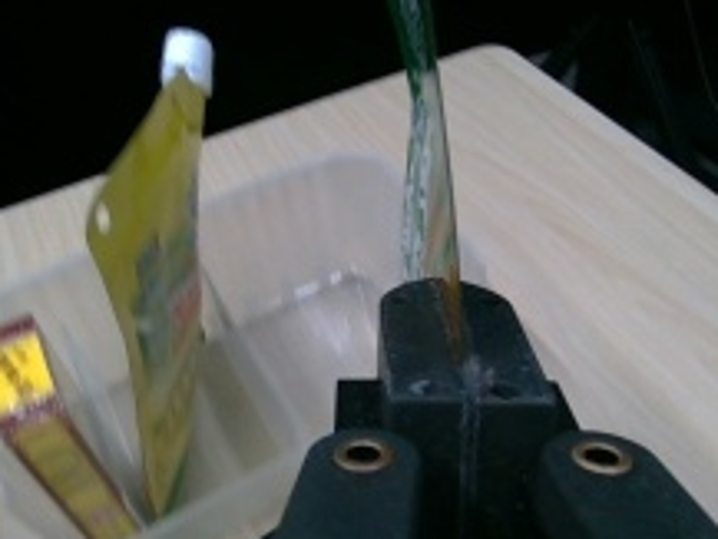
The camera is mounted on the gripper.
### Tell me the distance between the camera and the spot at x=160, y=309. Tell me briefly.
27.1 cm from the camera.

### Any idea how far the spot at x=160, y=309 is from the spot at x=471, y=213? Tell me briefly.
Looks like 29.3 cm.

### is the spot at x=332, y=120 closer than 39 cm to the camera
nope

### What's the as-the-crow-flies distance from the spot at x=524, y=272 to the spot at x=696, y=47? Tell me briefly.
About 111.6 cm apart.

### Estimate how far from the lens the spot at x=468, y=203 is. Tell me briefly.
That's 52.1 cm.

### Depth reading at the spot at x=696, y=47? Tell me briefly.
I'd estimate 135.4 cm.

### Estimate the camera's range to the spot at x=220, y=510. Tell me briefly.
The camera is 32.5 cm from the spot at x=220, y=510.

